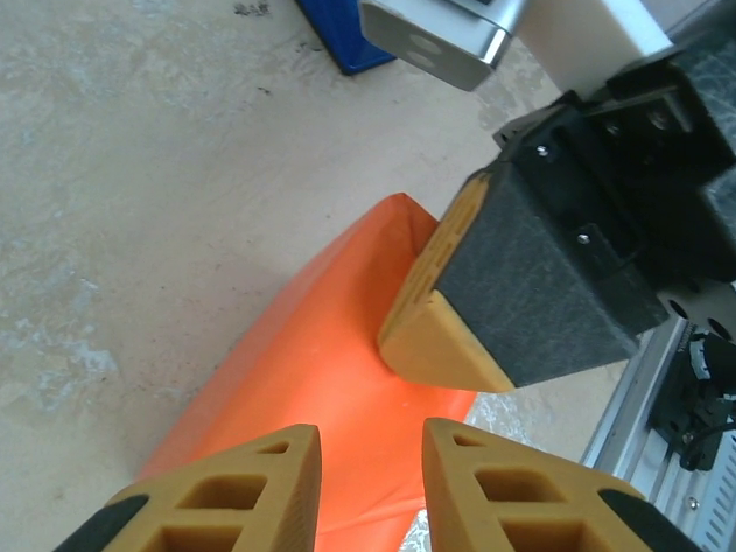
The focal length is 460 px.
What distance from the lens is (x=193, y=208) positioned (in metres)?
0.29

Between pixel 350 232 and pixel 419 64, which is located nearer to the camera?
pixel 419 64

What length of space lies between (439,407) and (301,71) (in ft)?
0.97

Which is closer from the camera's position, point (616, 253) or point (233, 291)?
point (616, 253)

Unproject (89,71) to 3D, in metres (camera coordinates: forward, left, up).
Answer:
(0.292, 0.182, 0.134)

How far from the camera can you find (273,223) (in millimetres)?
313

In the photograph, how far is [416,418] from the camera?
0.15m

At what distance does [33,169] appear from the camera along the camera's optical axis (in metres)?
0.26

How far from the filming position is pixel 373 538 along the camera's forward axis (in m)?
0.14

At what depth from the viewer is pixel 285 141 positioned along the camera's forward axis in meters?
0.33

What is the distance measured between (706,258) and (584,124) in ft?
0.14

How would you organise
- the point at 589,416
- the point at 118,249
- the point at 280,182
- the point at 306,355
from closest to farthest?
1. the point at 306,355
2. the point at 118,249
3. the point at 280,182
4. the point at 589,416

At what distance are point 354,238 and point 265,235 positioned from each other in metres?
0.16

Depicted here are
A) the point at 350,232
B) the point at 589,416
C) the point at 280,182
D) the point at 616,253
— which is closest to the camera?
the point at 616,253

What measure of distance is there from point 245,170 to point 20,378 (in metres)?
0.18

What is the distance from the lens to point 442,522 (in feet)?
0.24

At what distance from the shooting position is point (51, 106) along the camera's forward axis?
0.28 metres

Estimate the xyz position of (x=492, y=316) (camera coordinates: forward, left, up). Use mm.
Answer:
(119, -32, -11)

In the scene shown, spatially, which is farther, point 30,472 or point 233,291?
point 233,291

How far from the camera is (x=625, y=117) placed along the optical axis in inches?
4.06

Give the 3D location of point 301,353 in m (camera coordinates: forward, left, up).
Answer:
(0.140, 0.020, -0.024)

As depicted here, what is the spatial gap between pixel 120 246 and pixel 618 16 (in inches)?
10.66

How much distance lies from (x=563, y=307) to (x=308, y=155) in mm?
258
